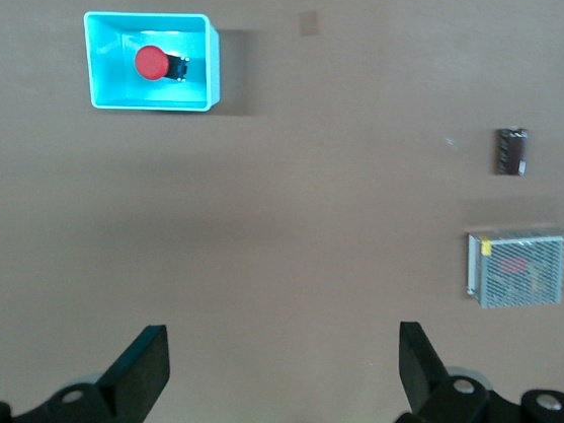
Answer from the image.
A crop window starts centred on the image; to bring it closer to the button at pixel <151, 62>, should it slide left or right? Left
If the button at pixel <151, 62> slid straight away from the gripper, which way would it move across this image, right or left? Left
